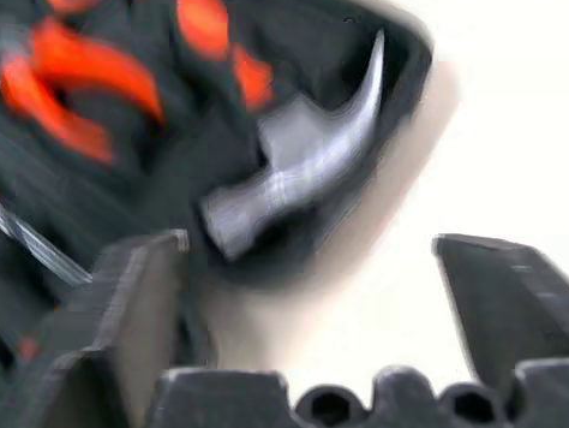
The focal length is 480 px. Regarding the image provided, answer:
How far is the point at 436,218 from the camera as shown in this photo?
203mm

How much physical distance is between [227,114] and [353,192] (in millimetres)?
64

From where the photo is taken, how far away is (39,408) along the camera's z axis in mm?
56

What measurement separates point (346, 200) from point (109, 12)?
0.155m

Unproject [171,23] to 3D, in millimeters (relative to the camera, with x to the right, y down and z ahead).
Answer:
(-54, -90, 225)

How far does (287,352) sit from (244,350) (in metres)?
0.018

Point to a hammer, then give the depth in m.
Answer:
(297, 173), 0.183 m

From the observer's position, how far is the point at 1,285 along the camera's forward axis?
184 millimetres

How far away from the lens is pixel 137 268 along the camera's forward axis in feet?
0.244

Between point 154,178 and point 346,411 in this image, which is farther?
point 154,178

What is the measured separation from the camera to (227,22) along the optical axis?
222 mm

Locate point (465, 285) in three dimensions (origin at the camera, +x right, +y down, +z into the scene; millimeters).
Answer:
(34, 14, 90)

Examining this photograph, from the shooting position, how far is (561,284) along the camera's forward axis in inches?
2.74

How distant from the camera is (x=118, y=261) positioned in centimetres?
7.7

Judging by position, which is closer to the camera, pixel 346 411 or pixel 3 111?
pixel 346 411

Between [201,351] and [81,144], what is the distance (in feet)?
0.327

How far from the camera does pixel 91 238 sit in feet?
0.567

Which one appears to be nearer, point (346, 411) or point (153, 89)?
point (346, 411)
